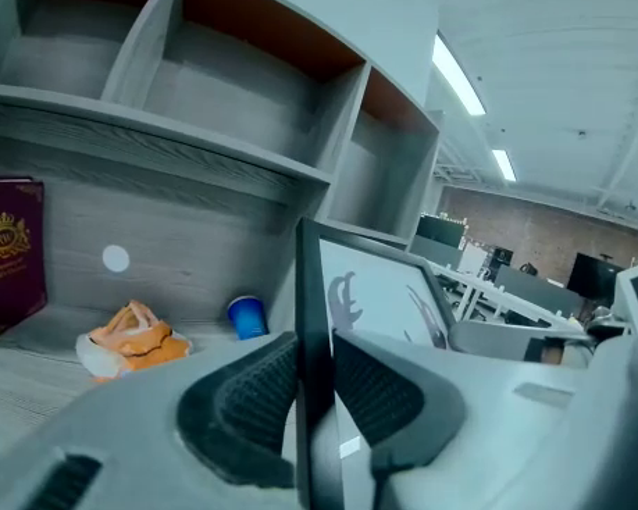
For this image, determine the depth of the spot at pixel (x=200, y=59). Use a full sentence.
In camera coordinates, the spot at pixel (x=200, y=59) has a depth of 22.6 centimetres.
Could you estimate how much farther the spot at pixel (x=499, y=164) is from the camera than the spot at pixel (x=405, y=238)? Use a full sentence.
Along the depth axis, the spot at pixel (x=499, y=164) lies beyond the spot at pixel (x=405, y=238) by 214.8 centimetres.
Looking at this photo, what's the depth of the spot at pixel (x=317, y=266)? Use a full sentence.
The camera sees the spot at pixel (x=317, y=266) at a depth of 13.6 centimetres.
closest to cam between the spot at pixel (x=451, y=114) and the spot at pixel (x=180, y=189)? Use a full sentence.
Between the spot at pixel (x=451, y=114) and the spot at pixel (x=180, y=189), the lens is nearest to the spot at pixel (x=180, y=189).
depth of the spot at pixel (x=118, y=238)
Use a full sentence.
The depth of the spot at pixel (x=118, y=238) is 26.8 centimetres.
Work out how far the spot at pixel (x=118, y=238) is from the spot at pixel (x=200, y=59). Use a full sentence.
The distance from the spot at pixel (x=118, y=238) to the spot at pixel (x=200, y=59) is 33.3 centimetres.
